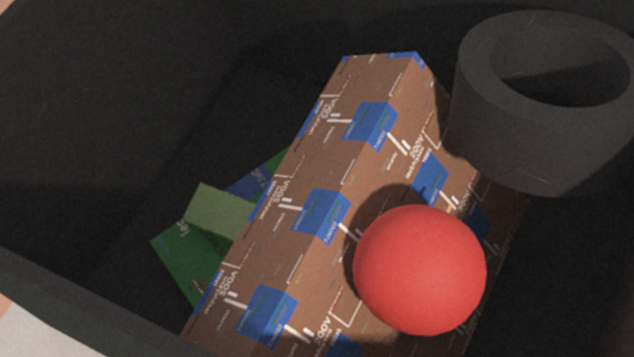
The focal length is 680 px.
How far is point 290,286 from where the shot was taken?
1.125ft

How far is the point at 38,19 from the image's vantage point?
43.9 centimetres

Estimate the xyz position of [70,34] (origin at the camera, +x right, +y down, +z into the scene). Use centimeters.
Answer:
(-16.4, -9.5, 46.5)

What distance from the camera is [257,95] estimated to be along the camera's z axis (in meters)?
0.644

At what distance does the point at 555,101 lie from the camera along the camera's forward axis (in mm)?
487

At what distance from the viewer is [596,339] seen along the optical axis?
0.473 meters

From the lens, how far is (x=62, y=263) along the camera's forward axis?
0.536 meters

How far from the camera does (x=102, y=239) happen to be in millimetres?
568

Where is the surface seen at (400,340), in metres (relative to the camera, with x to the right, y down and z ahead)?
(0.050, 0.096, 0.402)

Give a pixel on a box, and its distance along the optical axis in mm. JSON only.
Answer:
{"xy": [315, 232], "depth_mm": 353}

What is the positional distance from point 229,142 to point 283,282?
29.4 cm

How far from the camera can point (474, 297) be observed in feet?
1.088

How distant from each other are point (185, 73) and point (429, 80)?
26.2 cm
